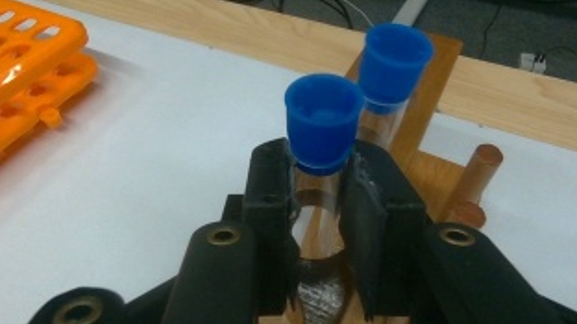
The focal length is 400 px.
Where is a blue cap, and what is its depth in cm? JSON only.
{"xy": [324, 100], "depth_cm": 8.1}
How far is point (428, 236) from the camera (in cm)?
7.0
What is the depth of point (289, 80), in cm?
28.3
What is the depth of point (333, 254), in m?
0.088
